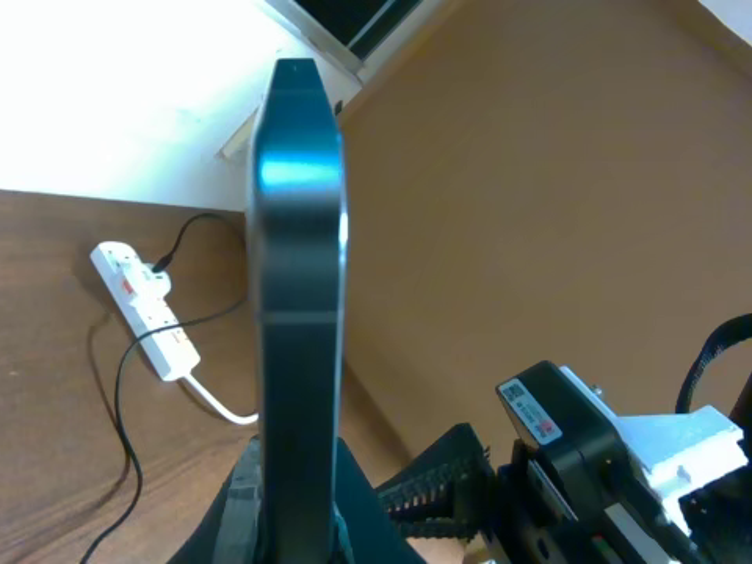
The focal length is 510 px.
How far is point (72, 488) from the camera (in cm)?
46.8
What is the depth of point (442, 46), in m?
0.886
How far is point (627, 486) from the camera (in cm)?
16.6
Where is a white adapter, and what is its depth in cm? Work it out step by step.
Position in the image: (138, 287)
Endpoints: (110, 241), (219, 413)
Size in pixels = √((219 − 110)² + (413 − 241)²) = 204 px
Actual size ≈ 27.0 cm
Depth = focal length × actual size / size in pixels = 510 × 27.0 / 204 = 67.5 cm
